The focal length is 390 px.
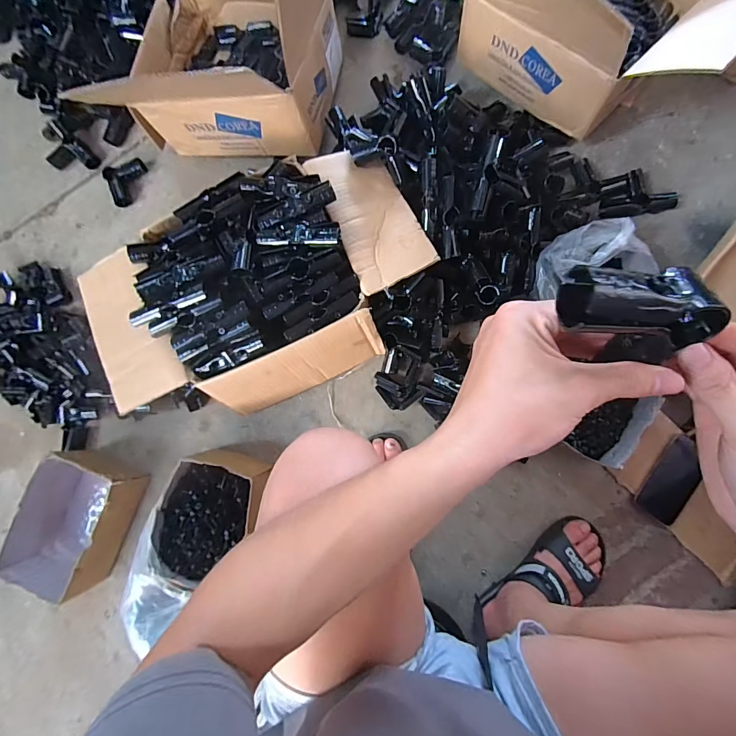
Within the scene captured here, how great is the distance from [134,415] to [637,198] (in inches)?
41.15

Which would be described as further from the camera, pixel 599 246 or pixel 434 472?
pixel 599 246

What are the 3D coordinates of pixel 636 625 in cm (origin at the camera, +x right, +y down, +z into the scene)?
(27.9, 26.6, 40.2)

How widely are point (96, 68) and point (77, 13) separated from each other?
8.9cm

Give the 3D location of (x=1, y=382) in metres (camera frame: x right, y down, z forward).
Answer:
(-0.693, 0.023, 0.794)

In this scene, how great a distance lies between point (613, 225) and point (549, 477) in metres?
0.440

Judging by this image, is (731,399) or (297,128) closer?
(731,399)

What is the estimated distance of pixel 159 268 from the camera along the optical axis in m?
0.634

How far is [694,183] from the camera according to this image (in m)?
0.694

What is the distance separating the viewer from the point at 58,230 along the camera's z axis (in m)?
0.850

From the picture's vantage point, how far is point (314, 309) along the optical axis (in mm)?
620

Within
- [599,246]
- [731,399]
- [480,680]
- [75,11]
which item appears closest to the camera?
[731,399]

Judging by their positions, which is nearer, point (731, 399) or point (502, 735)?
point (731, 399)

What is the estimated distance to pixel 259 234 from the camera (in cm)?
60.8

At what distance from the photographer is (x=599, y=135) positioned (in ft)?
2.376

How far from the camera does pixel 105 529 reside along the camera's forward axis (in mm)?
711

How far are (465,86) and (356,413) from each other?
0.711 meters

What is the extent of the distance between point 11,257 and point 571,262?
1.102 m

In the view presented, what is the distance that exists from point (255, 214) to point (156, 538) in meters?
0.551

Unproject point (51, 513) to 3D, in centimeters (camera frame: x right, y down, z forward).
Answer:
(-57.1, 26.0, 76.8)

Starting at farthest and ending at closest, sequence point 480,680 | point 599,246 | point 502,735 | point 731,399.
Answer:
point 599,246, point 480,680, point 502,735, point 731,399

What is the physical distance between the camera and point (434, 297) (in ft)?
2.223

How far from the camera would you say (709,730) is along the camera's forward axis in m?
0.309
